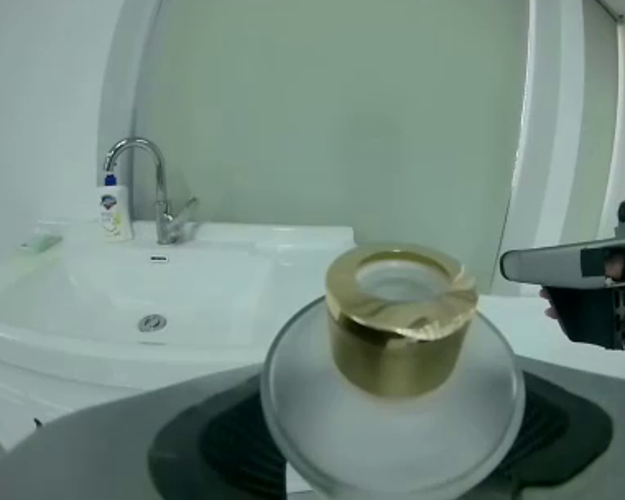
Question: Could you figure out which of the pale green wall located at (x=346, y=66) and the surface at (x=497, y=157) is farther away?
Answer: the surface at (x=497, y=157)

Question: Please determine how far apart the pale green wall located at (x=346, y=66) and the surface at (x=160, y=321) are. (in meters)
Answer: 0.926 meters

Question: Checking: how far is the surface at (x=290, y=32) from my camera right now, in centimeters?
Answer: 68.3 centimeters

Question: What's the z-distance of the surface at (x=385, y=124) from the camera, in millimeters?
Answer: 793 millimeters

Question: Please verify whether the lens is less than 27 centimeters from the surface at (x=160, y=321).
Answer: no

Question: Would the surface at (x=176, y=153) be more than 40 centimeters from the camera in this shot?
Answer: yes

